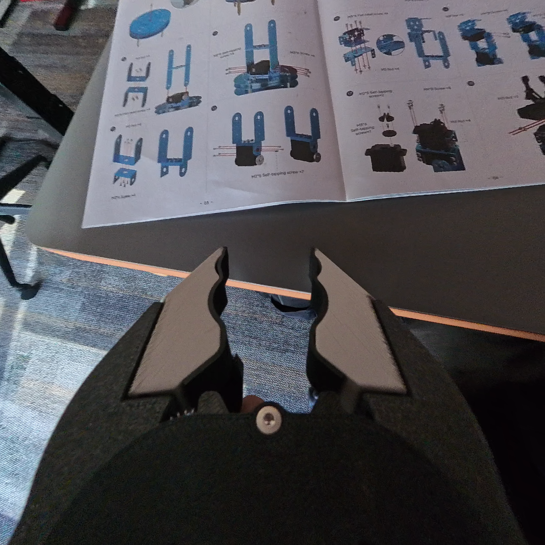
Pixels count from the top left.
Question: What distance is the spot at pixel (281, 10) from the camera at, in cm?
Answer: Roughly 20.5 cm.

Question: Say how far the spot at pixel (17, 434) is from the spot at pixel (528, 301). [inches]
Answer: Roughly 58.6 in.

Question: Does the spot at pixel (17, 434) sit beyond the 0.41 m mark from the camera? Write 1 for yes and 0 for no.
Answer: 1

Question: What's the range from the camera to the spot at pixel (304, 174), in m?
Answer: Roughly 0.171 m.

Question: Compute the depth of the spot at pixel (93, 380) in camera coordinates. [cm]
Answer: Roughly 6.3 cm.

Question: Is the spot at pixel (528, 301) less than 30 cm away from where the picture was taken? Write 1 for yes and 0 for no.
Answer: 1

